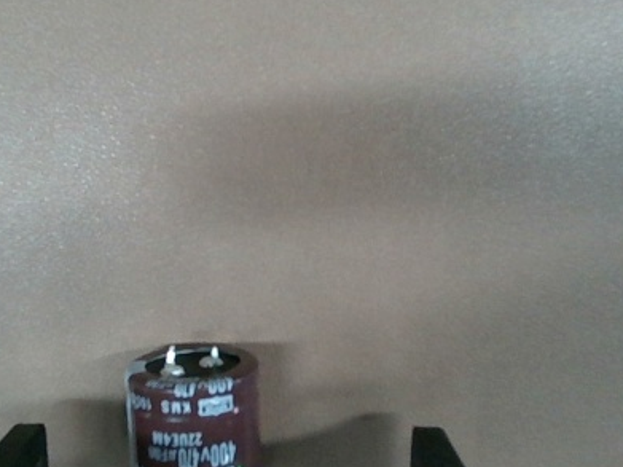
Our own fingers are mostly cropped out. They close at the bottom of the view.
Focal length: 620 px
The lateral shift required before the jaws line up with the capacitor at (193,394) is 0.5 cm left.
For the arm to point straight at the capacitor at (193,394), its up/down shift in the gripper's own frame is 3.1 cm up.
